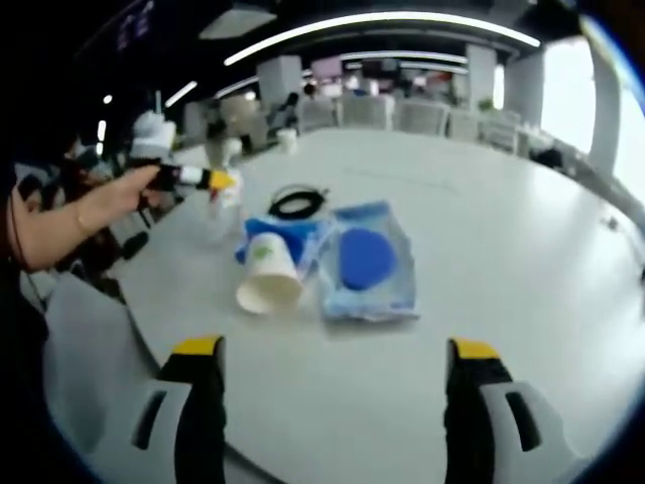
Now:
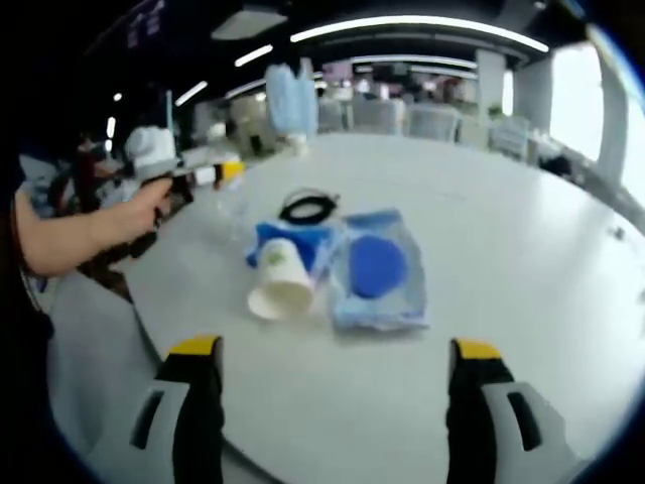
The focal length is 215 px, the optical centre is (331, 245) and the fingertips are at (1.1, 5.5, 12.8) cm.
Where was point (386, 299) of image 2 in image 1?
[376, 291]
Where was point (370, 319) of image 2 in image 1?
[360, 311]
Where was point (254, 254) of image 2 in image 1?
[242, 249]
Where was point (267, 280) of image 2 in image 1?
[255, 274]
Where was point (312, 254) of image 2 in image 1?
[301, 248]
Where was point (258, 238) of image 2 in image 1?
[247, 234]
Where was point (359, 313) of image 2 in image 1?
[349, 304]
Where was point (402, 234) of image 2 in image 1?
[392, 226]
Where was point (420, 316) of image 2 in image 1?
[411, 306]
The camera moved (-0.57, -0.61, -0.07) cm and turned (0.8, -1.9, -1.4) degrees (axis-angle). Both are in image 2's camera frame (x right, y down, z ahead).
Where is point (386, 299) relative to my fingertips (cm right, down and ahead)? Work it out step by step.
Match in image 1: (376, 291)
Lens distortion: small
Corrected for the turn = (376, 291) rotated by (-0.8, 1.9, 1.4) degrees = (382, 296)
Parallax in x = 382 - 386 = -4 px, too small to triangulate
Depth by eye ~ 24.3 cm
Right of the camera ~ 6.6 cm
Down from the camera ~ 6.4 cm
From the fingertips = (right, down, depth) - fingertips = (6.6, 6.4, 24.3) - (1.1, 5.5, 12.8) = (5.5, 0.9, 11.5) cm
Between the fingers? no
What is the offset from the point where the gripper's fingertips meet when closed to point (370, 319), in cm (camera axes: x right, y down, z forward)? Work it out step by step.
Match in image 1: (360, 311)
Lens distortion: small
Corrected for the turn = (360, 311) rotated by (-0.8, 1.9, 1.4) degrees = (366, 315)
Parallax in x = 366 - 370 = -4 px, too small to triangulate
Depth by eye ~ 20.9 cm
Right of the camera ~ 4.0 cm
Down from the camera ~ 7.6 cm
From the fingertips = (right, down, depth) - fingertips = (4.0, 7.6, 20.9) - (1.1, 5.5, 12.8) = (2.9, 2.1, 8.1) cm
Between the fingers? no
